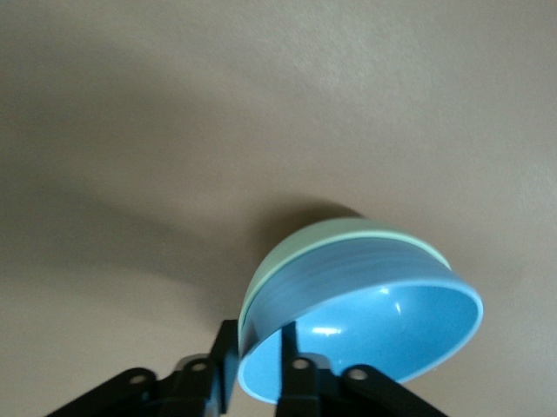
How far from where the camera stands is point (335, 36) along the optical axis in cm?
18.9

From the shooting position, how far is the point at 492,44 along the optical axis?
0.677 feet

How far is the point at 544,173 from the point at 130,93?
29.0cm

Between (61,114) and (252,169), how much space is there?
10.8 cm

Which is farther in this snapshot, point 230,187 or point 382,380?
point 230,187

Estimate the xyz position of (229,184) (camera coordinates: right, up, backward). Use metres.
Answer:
(-0.033, 0.017, -0.212)

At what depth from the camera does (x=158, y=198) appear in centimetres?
20.7

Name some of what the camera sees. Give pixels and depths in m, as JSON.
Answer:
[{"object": "green bowl", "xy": [300, 248], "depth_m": 0.183}]

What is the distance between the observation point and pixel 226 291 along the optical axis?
242 millimetres

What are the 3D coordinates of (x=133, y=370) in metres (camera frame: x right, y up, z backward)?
(-0.049, -0.053, -0.112)

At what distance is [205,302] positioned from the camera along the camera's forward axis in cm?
24.3

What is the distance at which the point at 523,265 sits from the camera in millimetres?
284

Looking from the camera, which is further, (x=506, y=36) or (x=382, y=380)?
(x=506, y=36)

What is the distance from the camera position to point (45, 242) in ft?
0.672

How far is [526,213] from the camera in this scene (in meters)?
0.263

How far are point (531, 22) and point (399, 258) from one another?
17.3 cm

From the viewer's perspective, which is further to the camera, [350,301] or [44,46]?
[350,301]
